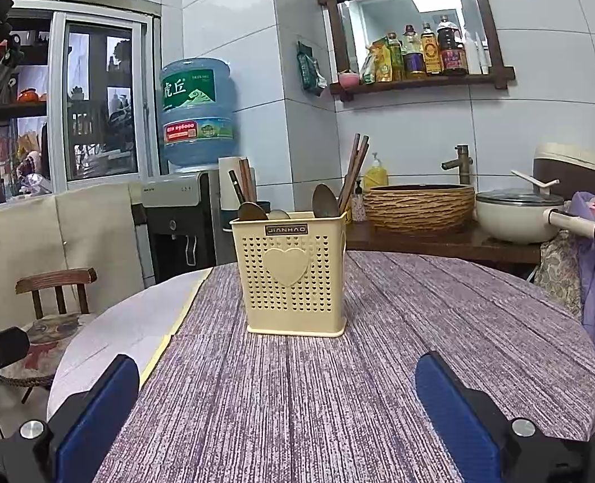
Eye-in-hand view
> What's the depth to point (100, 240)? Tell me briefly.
1054 mm from the camera.
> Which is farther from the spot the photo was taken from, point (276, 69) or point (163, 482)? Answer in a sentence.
That's point (276, 69).
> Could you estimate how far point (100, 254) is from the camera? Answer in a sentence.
I'd say 1052 mm.
